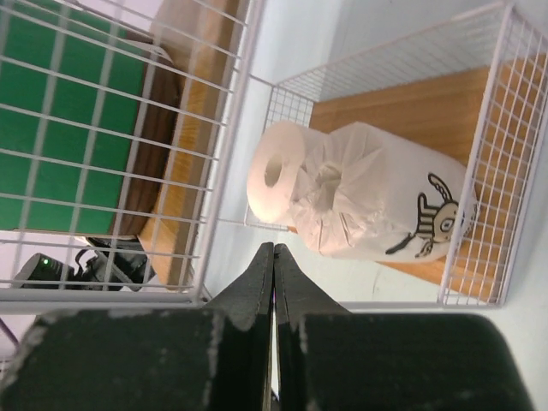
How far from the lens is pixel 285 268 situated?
0.106 metres

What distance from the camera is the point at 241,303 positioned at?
7.9cm

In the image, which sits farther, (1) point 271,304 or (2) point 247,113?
(2) point 247,113

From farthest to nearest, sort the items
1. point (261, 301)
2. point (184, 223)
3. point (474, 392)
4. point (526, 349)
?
1. point (526, 349)
2. point (184, 223)
3. point (261, 301)
4. point (474, 392)

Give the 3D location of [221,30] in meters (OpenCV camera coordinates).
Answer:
(-0.021, -0.068, 0.129)

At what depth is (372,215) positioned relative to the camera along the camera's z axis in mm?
222

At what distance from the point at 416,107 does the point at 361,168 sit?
15.3cm

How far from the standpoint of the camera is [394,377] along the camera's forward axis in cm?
3.1

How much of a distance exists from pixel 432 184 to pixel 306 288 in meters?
0.187

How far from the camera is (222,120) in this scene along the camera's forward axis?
13.7cm

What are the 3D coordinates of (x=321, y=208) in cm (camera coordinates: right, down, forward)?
(3.6, 0.2, 26.5)

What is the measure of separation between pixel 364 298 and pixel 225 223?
410 mm

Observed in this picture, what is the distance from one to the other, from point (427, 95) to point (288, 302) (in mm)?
317

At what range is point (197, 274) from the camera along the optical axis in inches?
5.43

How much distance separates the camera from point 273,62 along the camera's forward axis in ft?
2.143

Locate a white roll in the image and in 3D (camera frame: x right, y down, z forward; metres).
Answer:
(278, 171), at (0.004, -0.037, 0.362)

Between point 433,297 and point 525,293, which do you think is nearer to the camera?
point 525,293

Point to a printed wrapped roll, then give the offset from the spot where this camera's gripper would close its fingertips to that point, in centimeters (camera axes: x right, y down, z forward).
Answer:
(385, 201), offset (7.3, -2.0, 6.8)

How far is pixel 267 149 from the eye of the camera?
0.374m

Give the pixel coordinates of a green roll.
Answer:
(51, 128)
